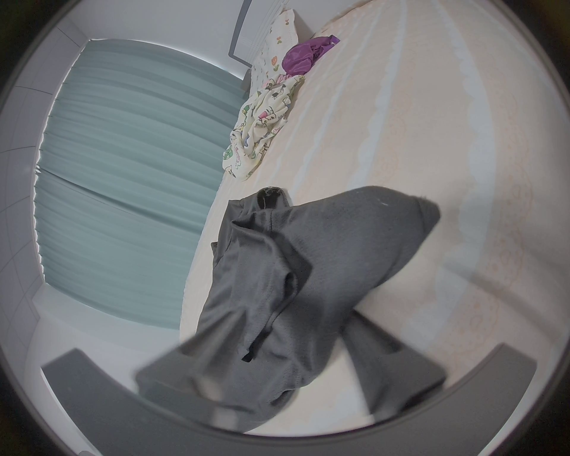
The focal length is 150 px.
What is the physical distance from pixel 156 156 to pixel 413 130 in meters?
1.714

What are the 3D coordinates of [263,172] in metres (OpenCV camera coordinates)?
(-0.040, -0.103, 0.276)

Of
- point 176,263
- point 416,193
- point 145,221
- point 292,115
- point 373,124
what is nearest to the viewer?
point 416,193

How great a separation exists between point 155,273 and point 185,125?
1.631m

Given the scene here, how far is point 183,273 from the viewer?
1.597 m

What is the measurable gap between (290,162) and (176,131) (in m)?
1.542

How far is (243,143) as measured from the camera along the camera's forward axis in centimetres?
32.1

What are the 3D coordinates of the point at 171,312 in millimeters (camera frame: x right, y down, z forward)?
(-1588, 1179, 1690)

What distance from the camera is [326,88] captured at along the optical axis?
0.599ft

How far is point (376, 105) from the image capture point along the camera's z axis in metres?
0.099

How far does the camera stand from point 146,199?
1157 millimetres

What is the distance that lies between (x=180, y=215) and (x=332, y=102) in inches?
64.77

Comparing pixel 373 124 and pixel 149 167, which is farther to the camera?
pixel 149 167

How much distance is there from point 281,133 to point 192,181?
1.397 metres

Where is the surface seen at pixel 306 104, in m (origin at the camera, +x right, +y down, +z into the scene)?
(0.038, -0.219, 0.225)

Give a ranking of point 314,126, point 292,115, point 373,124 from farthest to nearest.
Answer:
point 292,115 → point 314,126 → point 373,124

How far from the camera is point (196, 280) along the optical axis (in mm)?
621

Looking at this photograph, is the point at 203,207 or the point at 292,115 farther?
the point at 203,207

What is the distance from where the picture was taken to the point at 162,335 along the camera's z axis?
1.564m

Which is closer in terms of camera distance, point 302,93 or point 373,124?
point 373,124

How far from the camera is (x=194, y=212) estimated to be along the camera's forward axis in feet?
4.674

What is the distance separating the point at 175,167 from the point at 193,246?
33.32 inches

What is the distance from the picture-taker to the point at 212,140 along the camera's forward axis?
126.5 centimetres
